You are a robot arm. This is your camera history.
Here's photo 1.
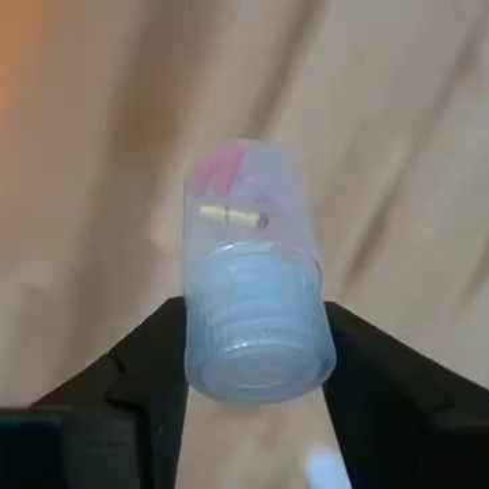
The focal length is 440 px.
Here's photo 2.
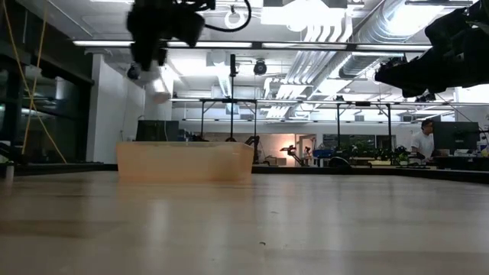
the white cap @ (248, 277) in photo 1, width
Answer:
Around 3 cm, I'd say.
